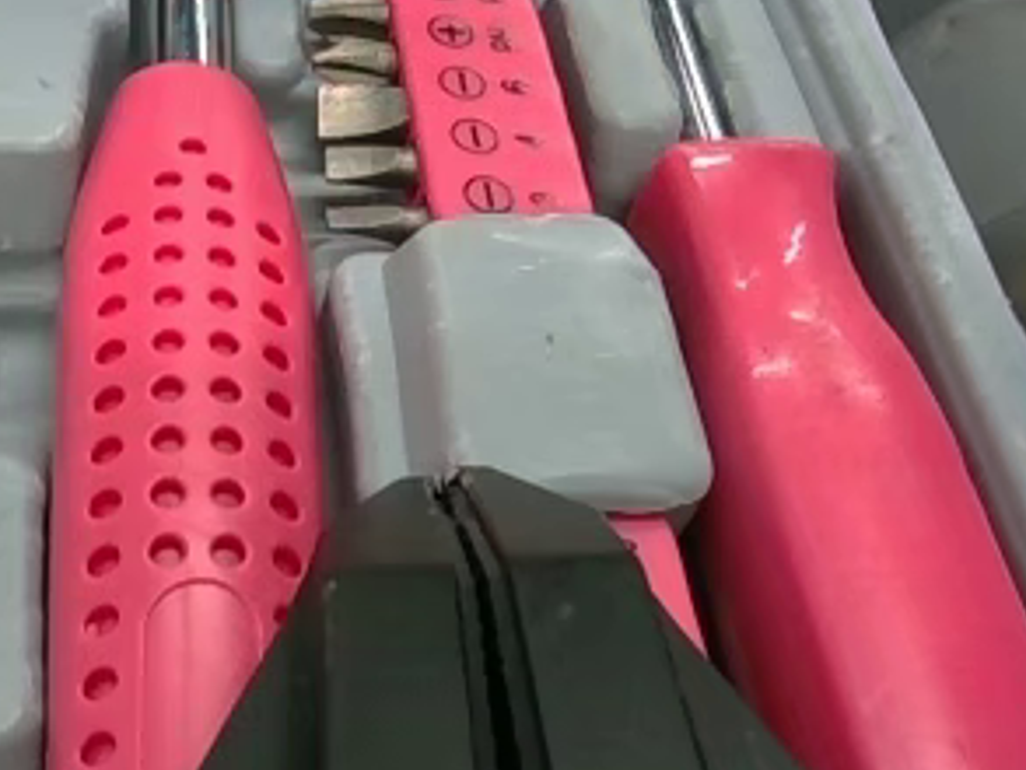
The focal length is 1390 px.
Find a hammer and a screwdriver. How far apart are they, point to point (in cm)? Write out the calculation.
Hammer: at (183, 509), depth ≈ 9.5 cm
Screwdriver: at (877, 631), depth ≈ 9.2 cm
Gap across the image ≈ 4.7 cm
Depth gap = 9.5 - 9.2 = 0.3 cm
Total distance = sqrt(gap across the image^2 + depth gap^2) = sqrt(4.7^2 + 0.3^2) = 4.7 cm
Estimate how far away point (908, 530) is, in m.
0.097
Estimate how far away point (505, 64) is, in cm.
12.9
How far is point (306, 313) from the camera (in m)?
0.112
